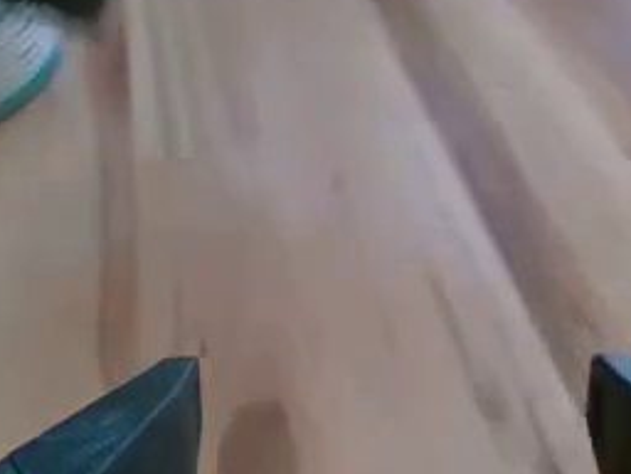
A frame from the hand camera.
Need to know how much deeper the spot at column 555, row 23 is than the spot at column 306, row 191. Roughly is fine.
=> 4 centimetres
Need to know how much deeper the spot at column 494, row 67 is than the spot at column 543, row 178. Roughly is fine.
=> 4 centimetres
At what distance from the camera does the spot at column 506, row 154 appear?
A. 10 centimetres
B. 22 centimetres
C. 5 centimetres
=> B
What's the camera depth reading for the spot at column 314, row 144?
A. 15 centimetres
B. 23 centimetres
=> B
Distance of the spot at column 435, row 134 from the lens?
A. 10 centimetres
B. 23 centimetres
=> B
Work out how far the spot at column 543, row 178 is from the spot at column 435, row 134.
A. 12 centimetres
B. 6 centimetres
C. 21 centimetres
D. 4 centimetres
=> D
